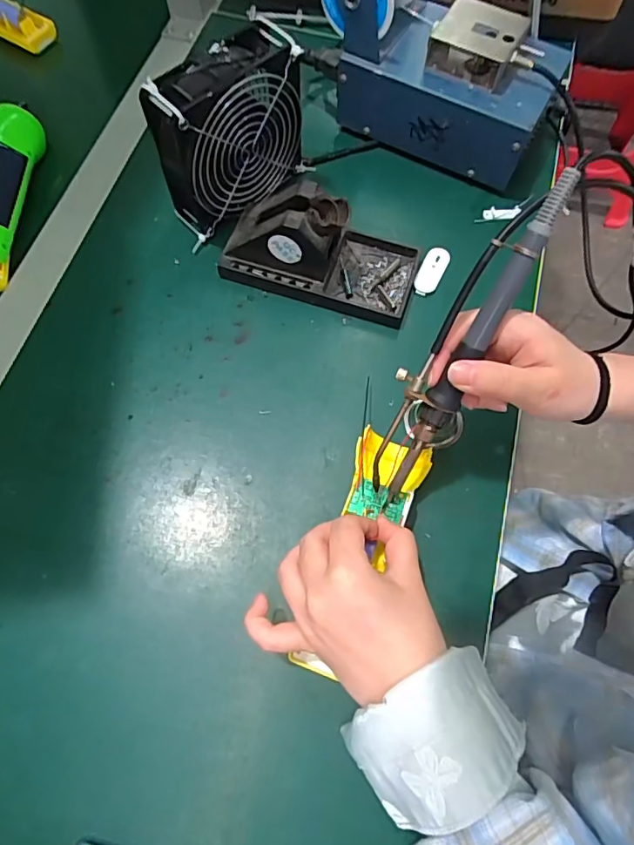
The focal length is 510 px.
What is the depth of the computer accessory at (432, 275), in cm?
44.3
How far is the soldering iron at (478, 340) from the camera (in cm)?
29.3
